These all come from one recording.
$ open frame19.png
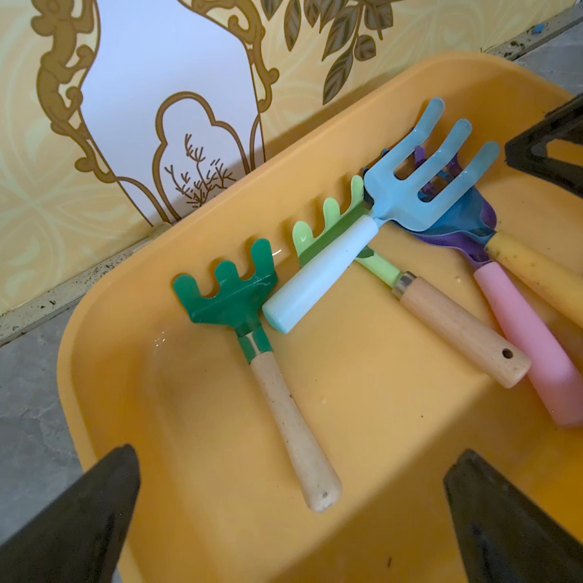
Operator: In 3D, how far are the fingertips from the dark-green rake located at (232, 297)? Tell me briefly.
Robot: Approximately 15.5 cm.
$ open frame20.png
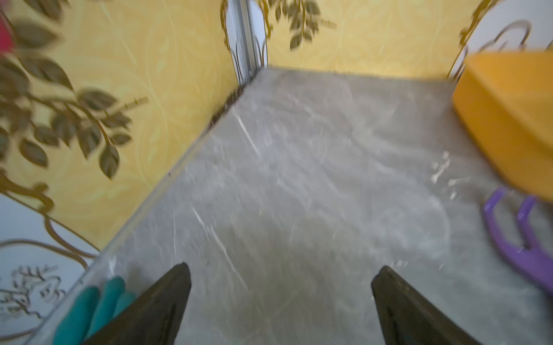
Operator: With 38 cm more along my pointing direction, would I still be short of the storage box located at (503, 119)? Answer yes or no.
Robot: No.
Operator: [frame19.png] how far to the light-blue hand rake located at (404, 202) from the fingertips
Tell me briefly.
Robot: The fingertips are 21.3 cm from the light-blue hand rake located at (404, 202).
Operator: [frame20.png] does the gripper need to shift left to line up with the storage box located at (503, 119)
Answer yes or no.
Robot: No.
